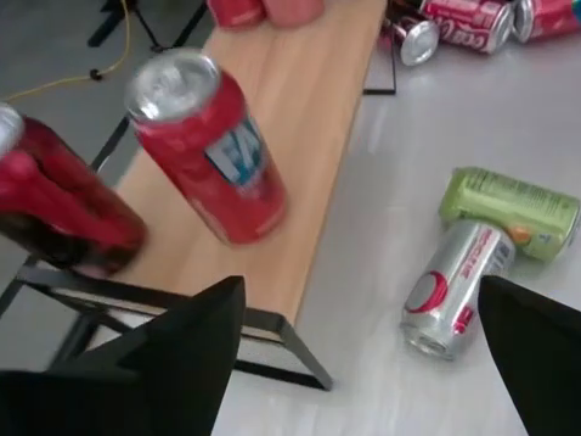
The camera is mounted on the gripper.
**Want the silver can at 477,251 farther from the image centre? Push it from which side, right or left?**
Left

**If the green can at 539,213 were slid left in the camera's view with the gripper held still, would the two get closer?**
Yes

